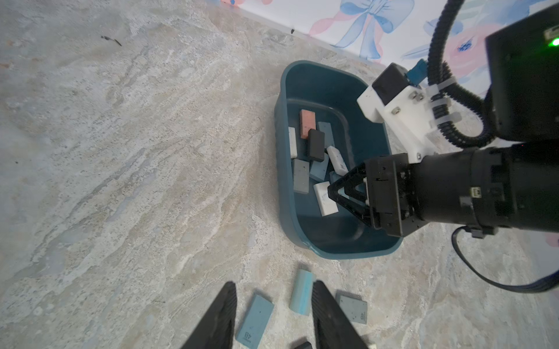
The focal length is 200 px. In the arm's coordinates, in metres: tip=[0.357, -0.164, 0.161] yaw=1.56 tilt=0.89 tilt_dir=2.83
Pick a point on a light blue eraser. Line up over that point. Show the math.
Light blue eraser: at (300, 304)
Where the gripper would land: (231, 270)
Error right in the image ≈ 0.078 m
Error up in the image ≈ -0.035 m
Image right, in the arm's axes = (cos(yaw), sin(yaw)) = (cos(1.56), sin(1.56)) = (0.011, 1.000)
Image up, in the arm's axes = (-sin(yaw), cos(yaw)) = (-1.000, 0.011)
Move = error right · image right + error up · image up = 0.078 · (0.011, 1.000) + (-0.035) · (-1.000, 0.011) = (0.036, 0.078) m
New position = tip + move = (0.357, -0.164) + (0.036, 0.078) = (0.393, -0.086) m
Distance to move = √(0.036² + 0.078²) = 0.086 m
Lined up to begin with (within 0.02 m)? 0.086 ≥ 0.02, so no
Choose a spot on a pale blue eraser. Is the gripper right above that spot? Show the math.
Pale blue eraser: at (317, 173)
Where the gripper would land: (231, 270)
Error right in the image ≈ 0.112 m
Error up in the image ≈ 0.119 m
Image right, in the arm's axes = (cos(yaw), sin(yaw)) = (cos(1.56), sin(1.56)) = (0.011, 1.000)
Image up, in the arm's axes = (-sin(yaw), cos(yaw)) = (-1.000, 0.011)
Move = error right · image right + error up · image up = 0.112 · (0.011, 1.000) + 0.119 · (-1.000, 0.011) = (-0.118, 0.113) m
New position = tip + move = (0.357, -0.164) + (-0.118, 0.113) = (0.239, -0.051) m
Distance to move = √((-0.118)² + 0.113²) = 0.163 m
Lined up (within 0.02 m)? 0.163 ≥ 0.02, so no
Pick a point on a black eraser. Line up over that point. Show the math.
Black eraser: at (315, 135)
Where the gripper would land: (231, 270)
Error right in the image ≈ 0.107 m
Error up in the image ≈ 0.173 m
Image right, in the arm's axes = (cos(yaw), sin(yaw)) = (cos(1.56), sin(1.56)) = (0.011, 1.000)
Image up, in the arm's axes = (-sin(yaw), cos(yaw)) = (-1.000, 0.011)
Move = error right · image right + error up · image up = 0.107 · (0.011, 1.000) + 0.173 · (-1.000, 0.011) = (-0.172, 0.109) m
New position = tip + move = (0.357, -0.164) + (-0.172, 0.109) = (0.185, -0.055) m
Distance to move = √((-0.172)² + 0.109²) = 0.204 m
Lined up to begin with (within 0.02 m)? 0.204 ≥ 0.02, so no
